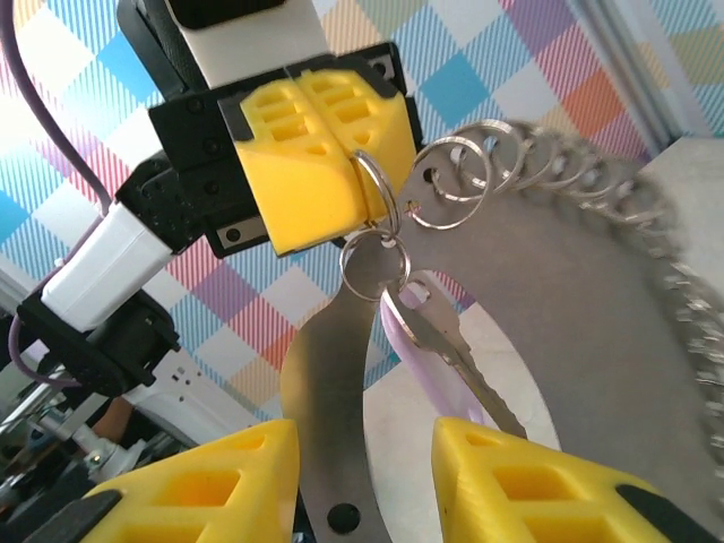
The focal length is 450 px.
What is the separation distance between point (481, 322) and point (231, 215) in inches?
23.92

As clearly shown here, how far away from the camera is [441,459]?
8.3cm

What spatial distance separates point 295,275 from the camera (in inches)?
31.38

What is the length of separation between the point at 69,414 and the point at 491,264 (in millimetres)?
1037

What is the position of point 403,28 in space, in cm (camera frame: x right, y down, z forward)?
(7.3, -38.0, 68.8)

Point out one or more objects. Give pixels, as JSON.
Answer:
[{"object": "small ring", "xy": [373, 192]}, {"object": "key", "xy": [447, 345]}]

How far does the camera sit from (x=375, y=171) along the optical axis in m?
0.11

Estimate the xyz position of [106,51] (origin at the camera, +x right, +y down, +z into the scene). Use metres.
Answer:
(-0.371, -0.330, 0.655)

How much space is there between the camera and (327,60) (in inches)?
6.25

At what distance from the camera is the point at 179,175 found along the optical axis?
169 mm

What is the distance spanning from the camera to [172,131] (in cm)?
16.1

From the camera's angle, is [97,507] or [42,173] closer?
[97,507]

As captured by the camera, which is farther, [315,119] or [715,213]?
[715,213]

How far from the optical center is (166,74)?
0.780 feet

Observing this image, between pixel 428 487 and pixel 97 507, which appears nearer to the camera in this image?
pixel 97 507

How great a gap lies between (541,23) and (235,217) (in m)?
0.73

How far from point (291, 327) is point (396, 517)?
0.39m

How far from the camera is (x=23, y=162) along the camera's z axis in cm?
69.0
